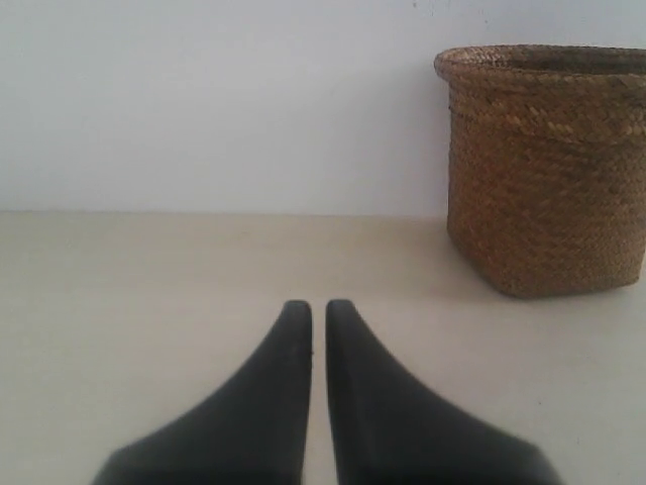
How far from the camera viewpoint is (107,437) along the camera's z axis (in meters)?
0.35

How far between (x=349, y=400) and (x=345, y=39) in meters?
0.59

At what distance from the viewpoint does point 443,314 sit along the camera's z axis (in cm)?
48.7

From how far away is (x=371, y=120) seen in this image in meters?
0.65

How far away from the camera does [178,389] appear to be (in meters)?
0.39

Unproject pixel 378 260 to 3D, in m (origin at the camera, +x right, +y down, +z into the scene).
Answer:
(0.067, 0.047, 0.585)

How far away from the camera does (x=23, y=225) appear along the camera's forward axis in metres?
0.65

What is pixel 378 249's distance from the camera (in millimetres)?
608

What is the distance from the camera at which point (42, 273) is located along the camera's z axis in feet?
1.78

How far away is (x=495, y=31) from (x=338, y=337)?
0.61 metres

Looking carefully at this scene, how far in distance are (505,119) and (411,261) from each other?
20.1 centimetres

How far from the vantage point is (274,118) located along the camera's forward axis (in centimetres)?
64.3

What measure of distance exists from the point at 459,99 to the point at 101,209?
49.7 centimetres

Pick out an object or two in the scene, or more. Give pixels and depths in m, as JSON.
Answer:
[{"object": "basket", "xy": [550, 173], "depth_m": 0.449}]

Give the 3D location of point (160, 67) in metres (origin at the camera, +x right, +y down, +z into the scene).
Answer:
(-0.197, -0.188, 0.617)

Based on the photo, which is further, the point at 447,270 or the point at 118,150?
the point at 118,150

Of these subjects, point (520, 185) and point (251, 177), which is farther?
point (251, 177)
